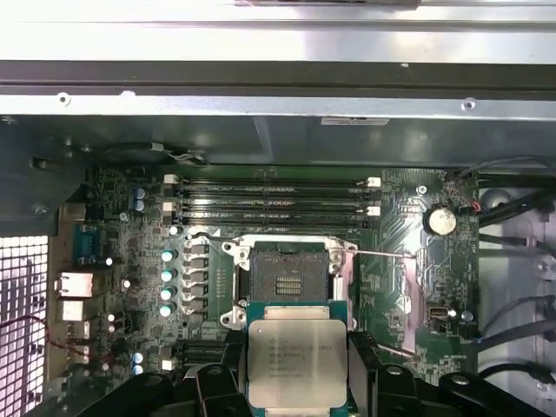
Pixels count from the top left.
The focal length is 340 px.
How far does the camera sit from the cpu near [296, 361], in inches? 5.7 in
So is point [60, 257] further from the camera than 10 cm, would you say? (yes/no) yes
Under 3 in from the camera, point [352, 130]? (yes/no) no
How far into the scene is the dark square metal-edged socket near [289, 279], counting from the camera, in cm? 26.0 cm
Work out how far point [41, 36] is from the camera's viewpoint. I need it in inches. 11.5 in
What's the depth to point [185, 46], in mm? 288 mm
